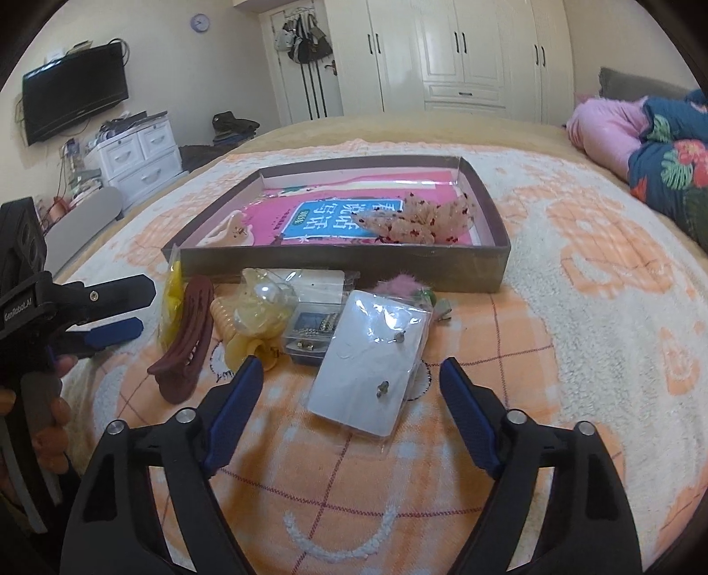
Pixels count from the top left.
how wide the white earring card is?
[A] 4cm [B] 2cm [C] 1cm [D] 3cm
A
